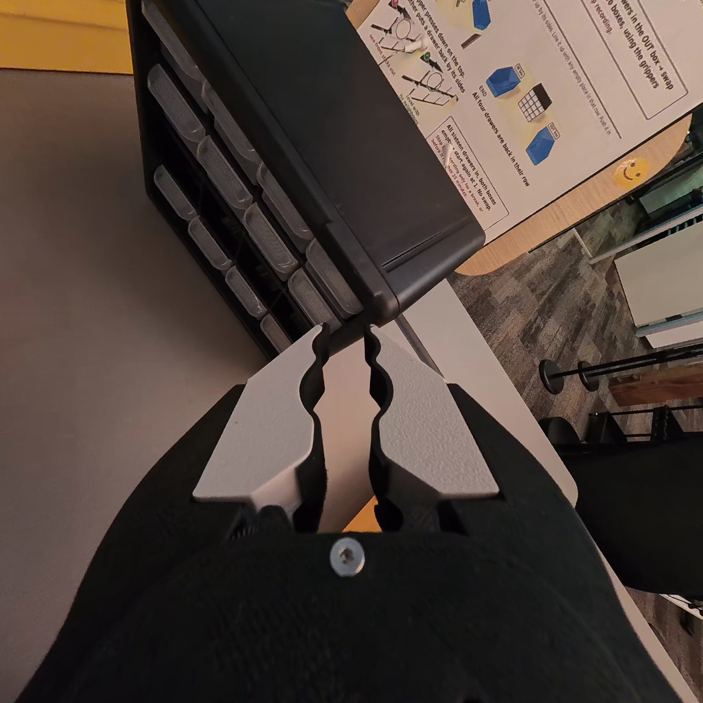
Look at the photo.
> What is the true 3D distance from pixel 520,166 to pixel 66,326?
Approximately 473 millimeters
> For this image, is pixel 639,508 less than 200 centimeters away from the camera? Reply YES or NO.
YES
